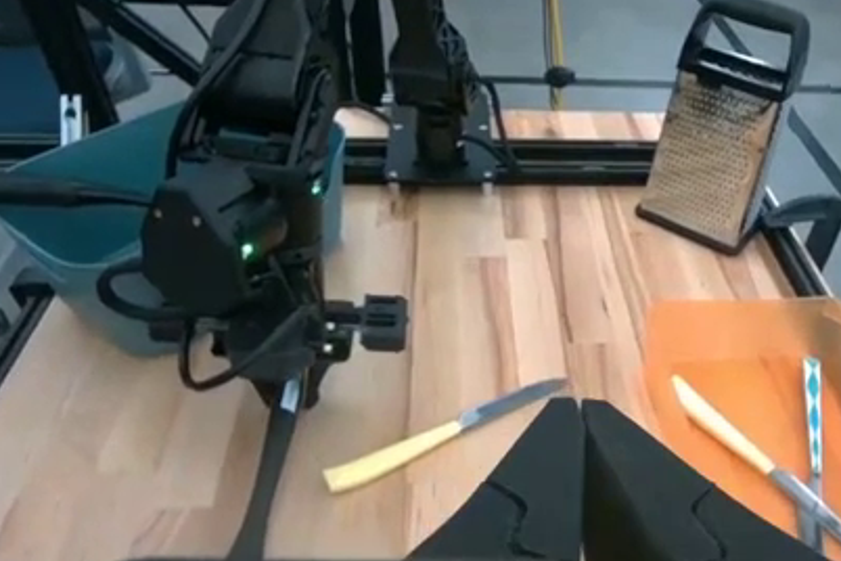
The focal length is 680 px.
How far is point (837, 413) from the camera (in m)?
0.583
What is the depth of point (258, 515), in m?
0.475
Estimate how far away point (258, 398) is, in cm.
56.0
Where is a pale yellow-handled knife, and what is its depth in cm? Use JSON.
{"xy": [373, 465], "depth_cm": 51.2}
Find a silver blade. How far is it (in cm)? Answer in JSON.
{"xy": [490, 411], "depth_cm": 56.2}
